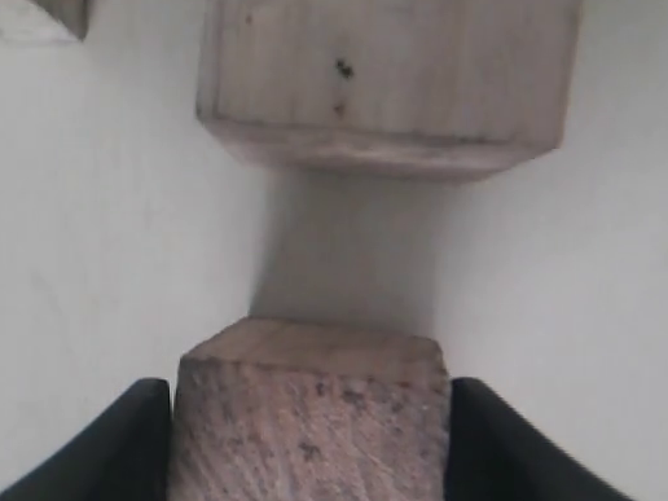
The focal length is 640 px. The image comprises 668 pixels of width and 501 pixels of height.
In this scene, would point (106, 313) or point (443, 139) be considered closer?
point (443, 139)

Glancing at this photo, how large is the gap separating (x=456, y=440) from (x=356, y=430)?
0.054 ft

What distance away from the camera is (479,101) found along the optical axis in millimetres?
106

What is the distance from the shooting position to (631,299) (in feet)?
0.548

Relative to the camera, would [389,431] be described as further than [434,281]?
No

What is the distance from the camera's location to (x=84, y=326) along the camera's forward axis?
16.6cm

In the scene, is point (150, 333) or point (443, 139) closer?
point (443, 139)

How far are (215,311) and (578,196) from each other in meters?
0.098

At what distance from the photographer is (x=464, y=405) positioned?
107mm

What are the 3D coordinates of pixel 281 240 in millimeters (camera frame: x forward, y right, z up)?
(166, -14, 3)

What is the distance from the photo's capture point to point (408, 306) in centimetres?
16.7

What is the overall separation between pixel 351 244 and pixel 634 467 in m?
0.092

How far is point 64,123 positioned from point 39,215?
0.025m

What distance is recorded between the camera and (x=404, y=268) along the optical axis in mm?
167

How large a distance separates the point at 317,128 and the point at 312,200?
0.194ft

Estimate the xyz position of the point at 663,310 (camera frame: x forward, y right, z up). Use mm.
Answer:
(167, 83, -15)

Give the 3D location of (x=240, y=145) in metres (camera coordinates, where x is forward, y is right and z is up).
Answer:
(0.134, -0.020, 0.022)

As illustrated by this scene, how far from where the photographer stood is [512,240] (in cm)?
16.6

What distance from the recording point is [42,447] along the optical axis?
16.7 cm

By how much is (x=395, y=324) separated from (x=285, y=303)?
29mm

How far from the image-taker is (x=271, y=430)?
0.107m
